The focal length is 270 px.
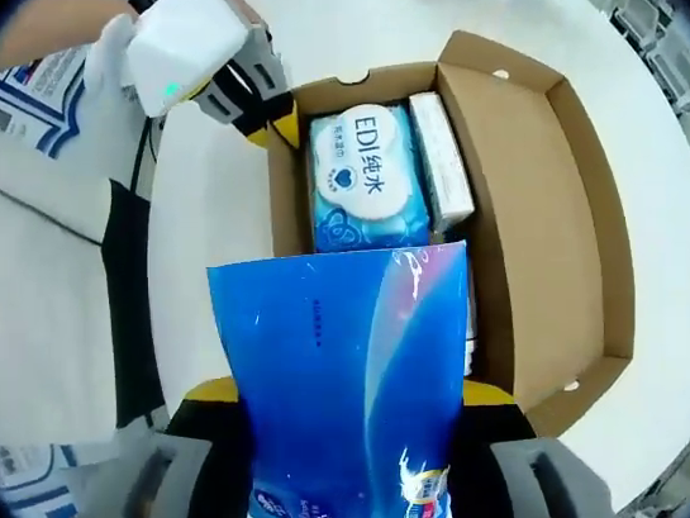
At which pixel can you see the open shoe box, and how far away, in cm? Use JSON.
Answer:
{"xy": [550, 226], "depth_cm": 16.2}

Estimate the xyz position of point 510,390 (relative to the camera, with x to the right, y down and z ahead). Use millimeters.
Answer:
(115, 90, 142)

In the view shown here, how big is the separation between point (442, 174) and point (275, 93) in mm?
144

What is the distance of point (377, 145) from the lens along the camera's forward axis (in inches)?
8.00

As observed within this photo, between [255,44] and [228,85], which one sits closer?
[255,44]

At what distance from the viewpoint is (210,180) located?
30.5cm

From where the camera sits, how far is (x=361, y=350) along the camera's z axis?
76 millimetres

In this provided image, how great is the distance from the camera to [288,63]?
1.023 feet

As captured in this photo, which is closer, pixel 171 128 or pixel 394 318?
pixel 394 318

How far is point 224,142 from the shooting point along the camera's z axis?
0.310 m

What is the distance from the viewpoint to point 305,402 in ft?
0.249

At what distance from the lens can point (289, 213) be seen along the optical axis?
214mm

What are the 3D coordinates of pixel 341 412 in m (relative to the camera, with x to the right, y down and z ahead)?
(-0.001, 0.048, 0.075)

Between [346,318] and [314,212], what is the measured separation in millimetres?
152

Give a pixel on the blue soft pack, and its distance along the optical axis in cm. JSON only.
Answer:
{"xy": [353, 390], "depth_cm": 7.5}

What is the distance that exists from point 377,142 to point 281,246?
0.114 m

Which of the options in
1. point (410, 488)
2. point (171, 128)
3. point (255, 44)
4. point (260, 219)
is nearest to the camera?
point (410, 488)

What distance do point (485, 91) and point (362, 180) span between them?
0.454ft

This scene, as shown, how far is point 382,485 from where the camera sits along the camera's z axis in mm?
69
